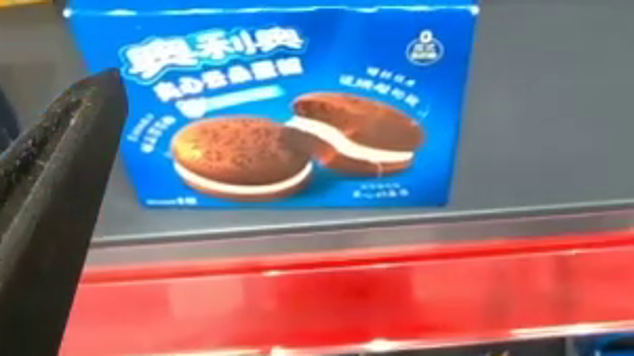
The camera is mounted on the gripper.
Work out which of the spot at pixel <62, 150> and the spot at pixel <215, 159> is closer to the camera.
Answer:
The spot at pixel <62, 150>
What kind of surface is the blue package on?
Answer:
A grey shelf with a red front edge
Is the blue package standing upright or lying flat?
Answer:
It is standing upright with its printed front facing the camera.
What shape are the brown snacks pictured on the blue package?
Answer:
They are round, like small sandwiches with a white layer in the middle.
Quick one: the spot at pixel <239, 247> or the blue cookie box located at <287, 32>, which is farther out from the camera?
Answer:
The spot at pixel <239, 247>
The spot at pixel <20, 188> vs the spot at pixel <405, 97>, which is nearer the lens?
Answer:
The spot at pixel <20, 188>
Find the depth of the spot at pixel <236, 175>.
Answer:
22.2 cm
